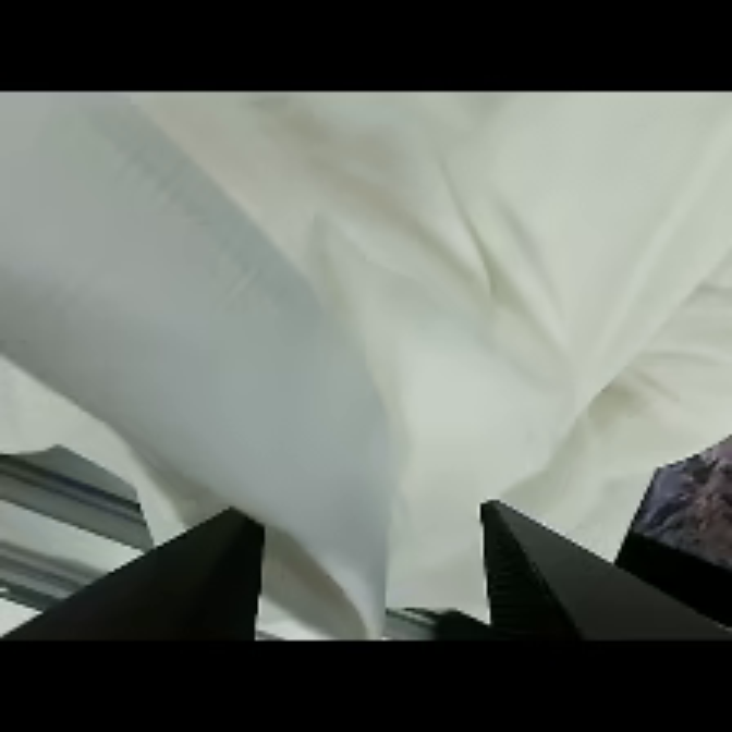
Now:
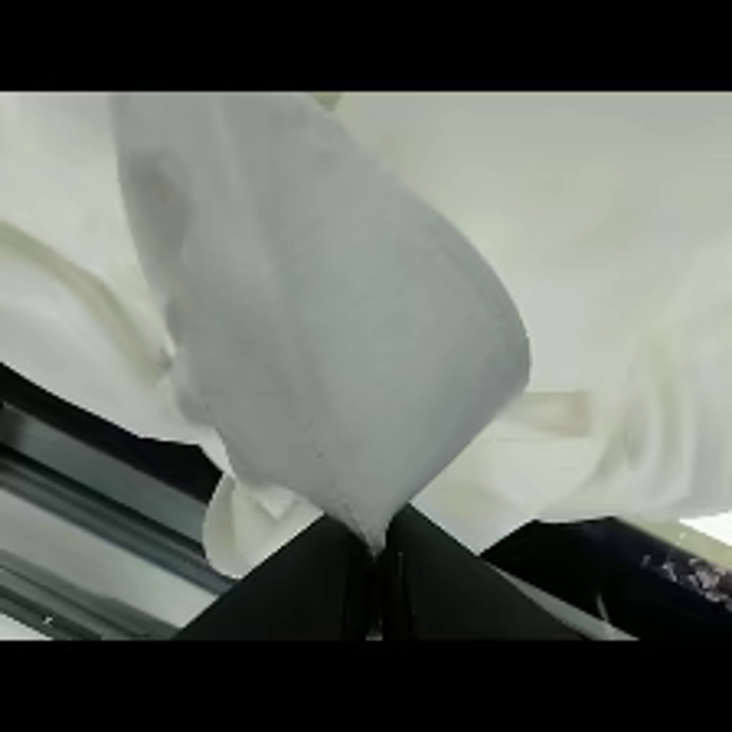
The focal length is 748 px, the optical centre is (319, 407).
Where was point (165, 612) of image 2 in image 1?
hidden
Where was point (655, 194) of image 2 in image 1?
[652, 227]
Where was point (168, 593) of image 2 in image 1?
hidden
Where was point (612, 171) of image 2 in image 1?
[602, 202]
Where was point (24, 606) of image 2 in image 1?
out of view
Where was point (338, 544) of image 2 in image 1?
on the gripper
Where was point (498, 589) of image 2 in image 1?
on the gripper
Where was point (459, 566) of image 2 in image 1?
on the gripper
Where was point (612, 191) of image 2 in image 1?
[600, 224]
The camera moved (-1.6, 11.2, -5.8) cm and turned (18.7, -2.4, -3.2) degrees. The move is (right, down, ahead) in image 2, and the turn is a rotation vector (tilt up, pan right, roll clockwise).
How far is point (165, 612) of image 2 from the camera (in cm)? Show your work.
Match in image 1: hidden, so can't triangulate
Depth ≈ 42.2 cm
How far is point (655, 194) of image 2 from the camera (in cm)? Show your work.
Match in image 1: (652, 227)
Lens distortion: small
Without the rotation = (652, 227) rotated by (-18.7, 2.4, 3.2) degrees = (686, 493)
Parallax in y = 493 − 194 = 299 px
Pixels from centre = 493 − 407 = 86 px
Depth = (focal length × move down − pixels from centre × move ahead) ÷ parallax = (748 × 11.2 − 86 × (-5.8)) ÷ 299 = (8377.6 − (-498.8)) ÷ 299 = 8876.4 ÷ 299 = 29.7 cm
